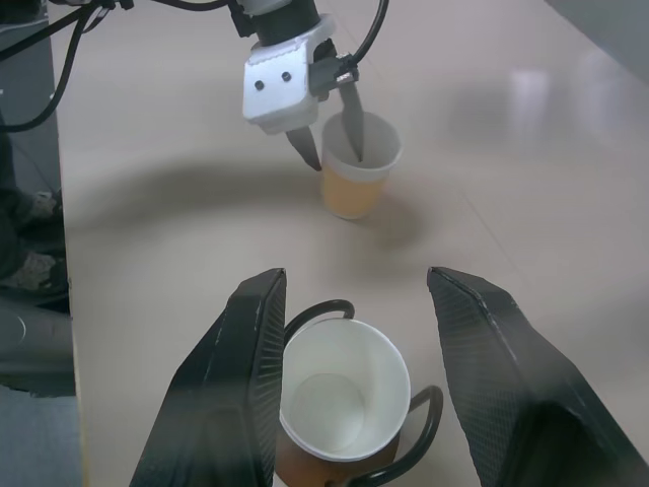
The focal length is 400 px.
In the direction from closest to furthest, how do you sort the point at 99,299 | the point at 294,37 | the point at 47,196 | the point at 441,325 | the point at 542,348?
1. the point at 542,348
2. the point at 441,325
3. the point at 294,37
4. the point at 99,299
5. the point at 47,196

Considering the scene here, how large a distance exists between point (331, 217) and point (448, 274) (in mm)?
316

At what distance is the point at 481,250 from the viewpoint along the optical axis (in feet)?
1.321

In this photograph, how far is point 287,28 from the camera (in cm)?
26.4

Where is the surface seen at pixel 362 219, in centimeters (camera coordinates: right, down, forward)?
(4.4, -2.4, 40.7)

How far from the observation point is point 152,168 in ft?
1.373

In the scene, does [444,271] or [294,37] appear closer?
[444,271]

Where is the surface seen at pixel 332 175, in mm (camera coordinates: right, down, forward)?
(12, -61, 358)

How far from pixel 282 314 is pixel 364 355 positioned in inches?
7.72

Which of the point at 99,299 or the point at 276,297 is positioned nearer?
the point at 276,297

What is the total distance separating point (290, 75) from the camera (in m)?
0.263

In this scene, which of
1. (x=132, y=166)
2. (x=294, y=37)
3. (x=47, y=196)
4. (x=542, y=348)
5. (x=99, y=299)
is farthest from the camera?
(x=47, y=196)

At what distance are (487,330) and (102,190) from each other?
417mm

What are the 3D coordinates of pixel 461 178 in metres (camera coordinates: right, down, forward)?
(0.161, -0.074, 0.451)

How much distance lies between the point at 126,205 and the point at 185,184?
0.060m

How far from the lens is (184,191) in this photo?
407mm

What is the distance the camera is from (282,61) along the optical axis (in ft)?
0.863

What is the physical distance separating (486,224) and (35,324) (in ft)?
1.672

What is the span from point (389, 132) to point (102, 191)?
28.6cm

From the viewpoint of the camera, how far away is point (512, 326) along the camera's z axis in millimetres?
69

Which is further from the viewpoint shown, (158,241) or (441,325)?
(158,241)

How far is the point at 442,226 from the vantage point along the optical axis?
41.3 cm

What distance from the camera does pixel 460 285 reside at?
8.3 centimetres
